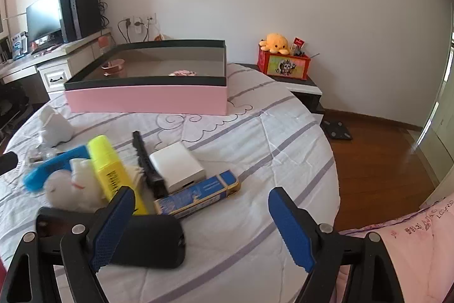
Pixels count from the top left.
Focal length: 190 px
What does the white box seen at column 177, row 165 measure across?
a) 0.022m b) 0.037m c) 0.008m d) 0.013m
b)
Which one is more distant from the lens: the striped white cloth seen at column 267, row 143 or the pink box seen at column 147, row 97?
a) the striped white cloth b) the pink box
b)
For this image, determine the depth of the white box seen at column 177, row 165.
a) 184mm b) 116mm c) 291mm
a)
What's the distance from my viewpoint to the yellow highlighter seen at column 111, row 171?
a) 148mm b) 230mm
a)
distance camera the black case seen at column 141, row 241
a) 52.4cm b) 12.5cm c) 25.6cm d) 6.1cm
b)
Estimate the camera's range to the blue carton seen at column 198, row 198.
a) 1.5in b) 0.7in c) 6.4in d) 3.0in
c)
